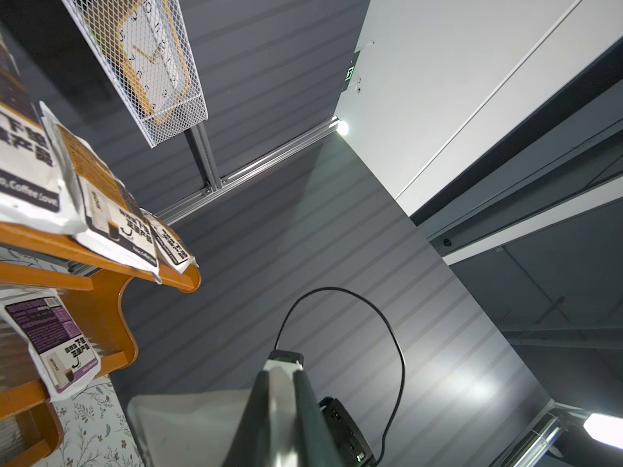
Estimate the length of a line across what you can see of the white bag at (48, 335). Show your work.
True size ≈ 12.1 cm
Edges: (20, 289), (81, 390)
Apparent size = √((81 − 20)² + (390 − 289)²) = 118 px
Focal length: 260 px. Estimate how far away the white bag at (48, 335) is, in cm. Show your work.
Distance from the camera = focal length × true size / apparent size = 260 × 12.1 / 118 = 26.7 cm
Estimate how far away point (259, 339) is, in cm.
73.5
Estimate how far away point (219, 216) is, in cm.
82.8
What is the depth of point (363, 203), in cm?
87.0
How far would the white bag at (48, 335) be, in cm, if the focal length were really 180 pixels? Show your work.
Distance from the camera = focal length × true size / apparent size = 180 × 12.1 / 118 = 18.5 cm
